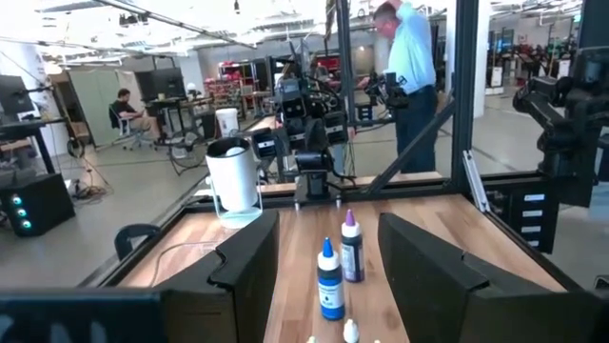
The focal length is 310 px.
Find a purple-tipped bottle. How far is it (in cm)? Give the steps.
Location: (352, 251)
Edges: (353, 212), (353, 281)
Span in pixels = 281 − 212 = 69 px
Actual span ≈ 11.2 cm
Distance = focal length × actual span / span in pixels = 310 × 11.2 / 69 = 50.3 cm
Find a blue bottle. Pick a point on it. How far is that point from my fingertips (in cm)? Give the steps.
Where the fingertips would meet: at (335, 228), depth ≈ 11.0 cm
Blue bottle: at (328, 262), depth ≈ 41.2 cm
Forward = object depth − fingertip depth = 41.2 − 11.0 = 30.2 cm
Right of the fingertips ≈ 2.0 cm
Down from the fingertips ≈ 9.8 cm
Total distance = √(forward² + right² + down²) = √(30.2² + 2.0² + 9.8²) = 31.8 cm
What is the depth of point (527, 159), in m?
3.05
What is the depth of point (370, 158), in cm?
331.6
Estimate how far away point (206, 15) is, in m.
4.41
